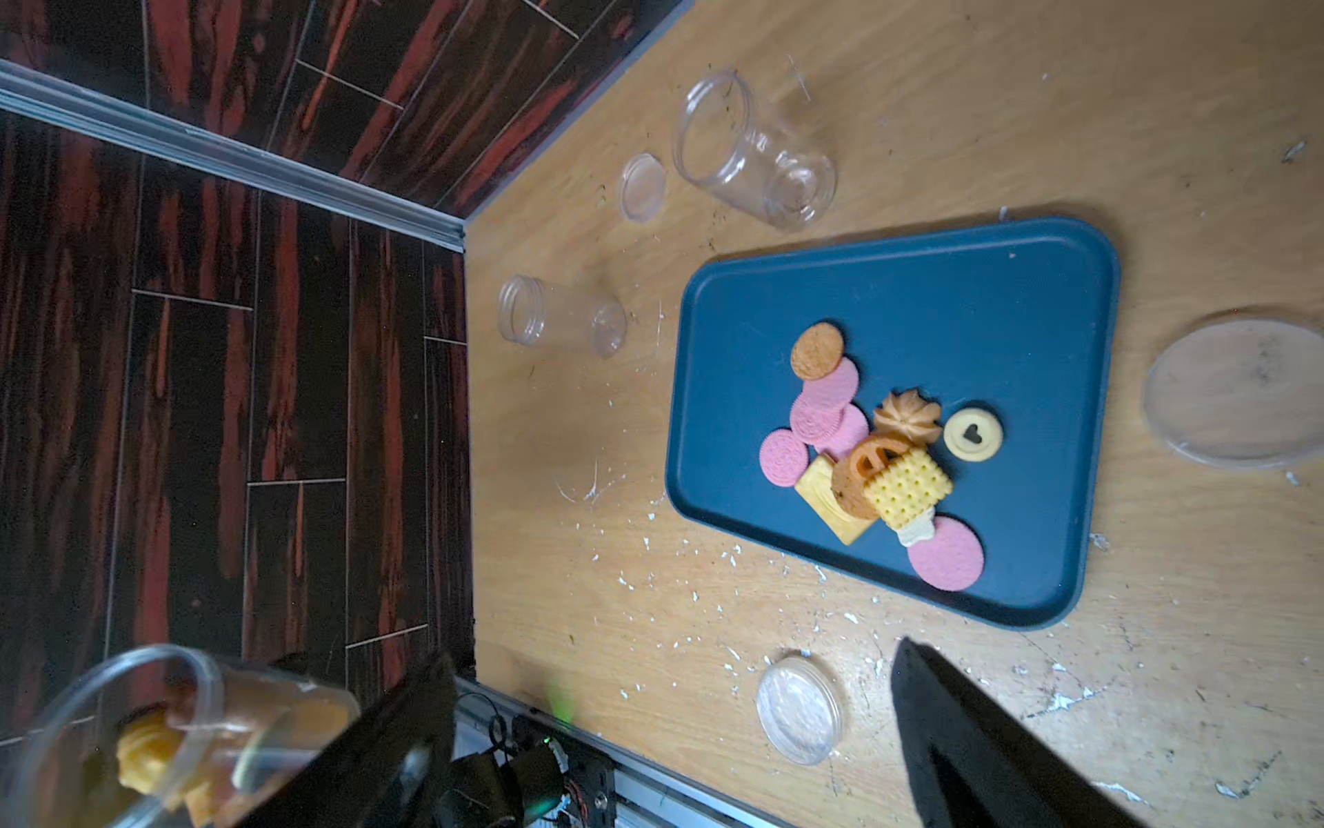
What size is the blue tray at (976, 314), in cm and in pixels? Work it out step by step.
Actual size ≈ 30.4 cm
Opposite edges: (675, 380), (1099, 431)
Apparent size = √((1099 - 675)² + (431 - 380)²) = 427 px
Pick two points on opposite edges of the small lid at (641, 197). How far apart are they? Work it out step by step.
Actual size ≈ 7.1 cm
Opposite edges: (640, 222), (644, 153)
Apparent size = √((644 - 640)² + (222 - 153)²) = 69 px
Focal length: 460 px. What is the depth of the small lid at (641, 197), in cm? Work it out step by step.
Depth = focal length · actual size / apparent size = 460 · 7.1 / 69 = 47.3 cm
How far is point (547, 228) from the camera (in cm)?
63.6
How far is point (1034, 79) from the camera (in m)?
0.276
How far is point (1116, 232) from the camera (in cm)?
24.9
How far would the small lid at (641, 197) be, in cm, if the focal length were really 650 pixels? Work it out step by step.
Depth = focal length · actual size / apparent size = 650 · 7.1 / 69 = 66.9 cm
